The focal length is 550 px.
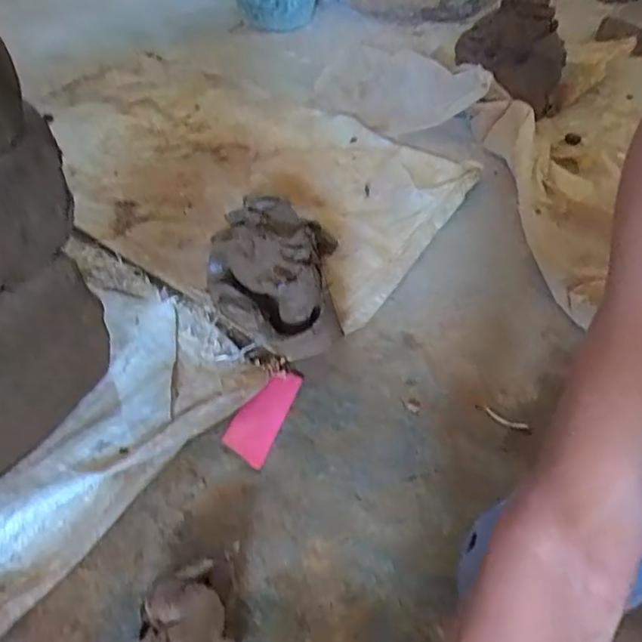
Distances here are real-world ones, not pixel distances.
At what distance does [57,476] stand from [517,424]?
0.44 metres

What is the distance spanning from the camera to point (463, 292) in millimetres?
682

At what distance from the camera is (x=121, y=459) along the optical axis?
49.5 cm

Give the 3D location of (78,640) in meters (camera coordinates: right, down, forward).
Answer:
(-0.188, 0.248, 0.425)

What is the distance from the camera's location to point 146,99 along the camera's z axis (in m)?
0.95

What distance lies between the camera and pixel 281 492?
1.678ft

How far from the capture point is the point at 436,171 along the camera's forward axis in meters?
0.84

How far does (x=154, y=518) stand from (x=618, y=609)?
362mm

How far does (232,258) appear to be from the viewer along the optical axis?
24.80 inches

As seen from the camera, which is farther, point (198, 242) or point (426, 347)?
point (198, 242)

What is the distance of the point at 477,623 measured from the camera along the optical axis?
30.8 cm

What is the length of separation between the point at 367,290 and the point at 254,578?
0.36 m

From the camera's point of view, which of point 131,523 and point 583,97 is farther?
point 583,97

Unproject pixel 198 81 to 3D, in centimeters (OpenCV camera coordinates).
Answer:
(-22.8, -44.6, 101.8)

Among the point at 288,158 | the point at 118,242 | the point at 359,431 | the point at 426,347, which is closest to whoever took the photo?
the point at 359,431

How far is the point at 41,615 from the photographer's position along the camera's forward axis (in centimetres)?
43.2

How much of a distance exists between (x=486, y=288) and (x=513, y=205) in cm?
17.3

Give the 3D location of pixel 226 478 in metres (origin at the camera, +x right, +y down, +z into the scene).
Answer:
(-0.088, 0.148, 0.514)

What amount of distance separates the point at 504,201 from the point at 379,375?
1.169ft

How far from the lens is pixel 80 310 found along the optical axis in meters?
0.49

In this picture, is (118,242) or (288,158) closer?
(118,242)

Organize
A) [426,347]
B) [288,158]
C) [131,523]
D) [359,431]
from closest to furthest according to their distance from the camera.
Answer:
[131,523] → [359,431] → [426,347] → [288,158]

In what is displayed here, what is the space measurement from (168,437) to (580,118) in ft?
2.97
